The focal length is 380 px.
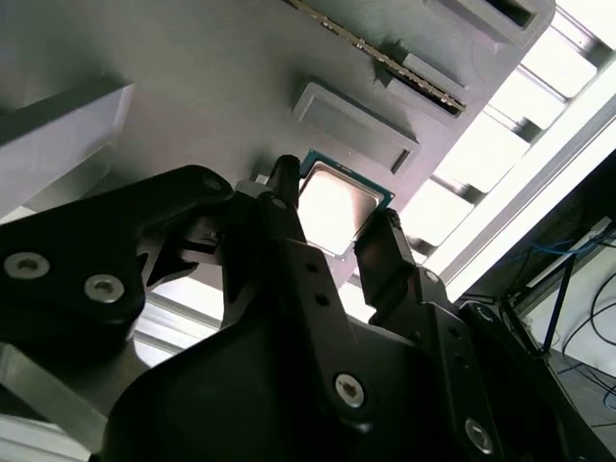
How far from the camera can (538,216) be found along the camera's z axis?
0.677 ft

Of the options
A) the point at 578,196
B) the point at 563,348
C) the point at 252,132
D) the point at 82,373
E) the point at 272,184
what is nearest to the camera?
the point at 82,373

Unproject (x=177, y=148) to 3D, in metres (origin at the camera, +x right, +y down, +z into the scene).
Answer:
(-0.063, -0.039, 0.184)

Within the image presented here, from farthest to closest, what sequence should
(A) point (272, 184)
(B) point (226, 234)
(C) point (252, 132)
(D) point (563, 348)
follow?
(D) point (563, 348)
(C) point (252, 132)
(A) point (272, 184)
(B) point (226, 234)

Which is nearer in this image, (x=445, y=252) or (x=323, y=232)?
(x=323, y=232)

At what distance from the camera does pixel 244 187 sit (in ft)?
0.40

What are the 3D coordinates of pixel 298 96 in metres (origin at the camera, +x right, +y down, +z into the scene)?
(-0.004, -0.059, 0.170)

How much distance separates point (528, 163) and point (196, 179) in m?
0.17

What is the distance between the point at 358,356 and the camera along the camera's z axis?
0.07 meters

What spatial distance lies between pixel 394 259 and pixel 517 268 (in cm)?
132.2

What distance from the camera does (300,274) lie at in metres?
0.08

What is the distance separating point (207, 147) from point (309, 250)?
0.11 metres

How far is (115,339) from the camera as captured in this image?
65mm

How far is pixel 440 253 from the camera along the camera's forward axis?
0.729 ft

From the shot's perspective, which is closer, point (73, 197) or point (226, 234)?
point (226, 234)

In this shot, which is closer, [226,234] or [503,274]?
[226,234]

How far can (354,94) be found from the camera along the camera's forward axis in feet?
0.55

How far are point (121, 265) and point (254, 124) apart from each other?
119 millimetres

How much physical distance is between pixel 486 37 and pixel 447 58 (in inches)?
0.65

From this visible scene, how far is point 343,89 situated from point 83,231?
0.416 feet

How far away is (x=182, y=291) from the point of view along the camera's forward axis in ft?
0.79

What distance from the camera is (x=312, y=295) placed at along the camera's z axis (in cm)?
7.9

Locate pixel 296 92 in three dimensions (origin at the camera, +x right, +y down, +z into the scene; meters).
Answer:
(-0.005, -0.060, 0.169)
